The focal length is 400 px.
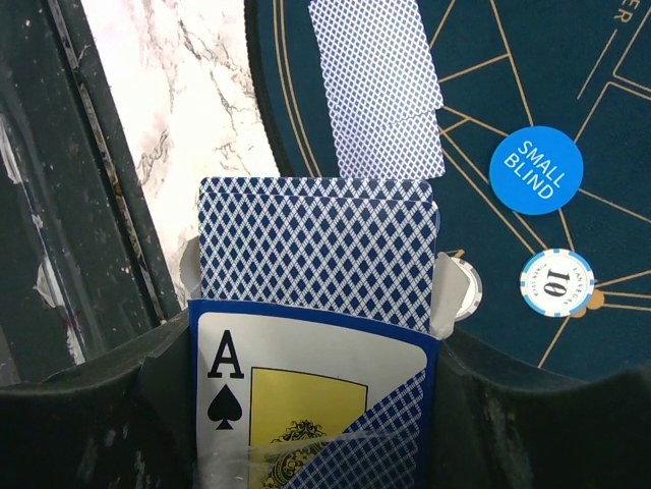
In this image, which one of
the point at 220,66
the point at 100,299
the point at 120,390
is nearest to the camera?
the point at 120,390

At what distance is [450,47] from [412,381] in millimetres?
211

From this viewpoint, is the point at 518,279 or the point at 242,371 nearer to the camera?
the point at 242,371

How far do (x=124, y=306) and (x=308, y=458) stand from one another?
9.40 inches

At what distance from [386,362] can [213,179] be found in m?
0.064

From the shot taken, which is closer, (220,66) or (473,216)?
(473,216)

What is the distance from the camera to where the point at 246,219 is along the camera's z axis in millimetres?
102

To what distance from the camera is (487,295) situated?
0.239 meters

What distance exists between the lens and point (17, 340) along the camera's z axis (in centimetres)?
30.7

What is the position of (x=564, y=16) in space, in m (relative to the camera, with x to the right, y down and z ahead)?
(0.133, -0.130, 0.222)

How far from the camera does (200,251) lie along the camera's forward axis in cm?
10.5

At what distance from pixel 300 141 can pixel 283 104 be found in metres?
0.026

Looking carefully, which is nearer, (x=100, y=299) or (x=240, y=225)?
(x=240, y=225)

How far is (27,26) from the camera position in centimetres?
29.1

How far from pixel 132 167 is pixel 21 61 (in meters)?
0.119

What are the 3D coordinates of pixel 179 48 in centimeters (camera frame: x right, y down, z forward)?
(-10.2, -13.5, 26.9)

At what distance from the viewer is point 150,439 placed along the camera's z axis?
82 mm

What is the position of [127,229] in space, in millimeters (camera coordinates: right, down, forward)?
(-148, -13, 291)

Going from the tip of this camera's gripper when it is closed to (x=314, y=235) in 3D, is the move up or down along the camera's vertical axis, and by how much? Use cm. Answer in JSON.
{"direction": "up", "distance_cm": 2.2}

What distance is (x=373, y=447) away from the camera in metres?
0.099

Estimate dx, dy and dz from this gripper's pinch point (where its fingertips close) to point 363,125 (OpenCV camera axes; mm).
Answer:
(27, -94, 96)

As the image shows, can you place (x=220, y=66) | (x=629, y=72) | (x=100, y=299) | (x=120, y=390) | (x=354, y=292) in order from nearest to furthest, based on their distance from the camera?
(x=120, y=390) → (x=354, y=292) → (x=629, y=72) → (x=220, y=66) → (x=100, y=299)

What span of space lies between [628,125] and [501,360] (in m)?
0.212

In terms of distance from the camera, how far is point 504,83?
230mm

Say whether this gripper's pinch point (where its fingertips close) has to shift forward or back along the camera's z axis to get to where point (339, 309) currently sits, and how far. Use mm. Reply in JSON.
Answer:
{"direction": "back", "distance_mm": 51}

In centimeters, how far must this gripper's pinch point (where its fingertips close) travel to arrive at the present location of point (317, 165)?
12.6

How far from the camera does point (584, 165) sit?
0.739 ft
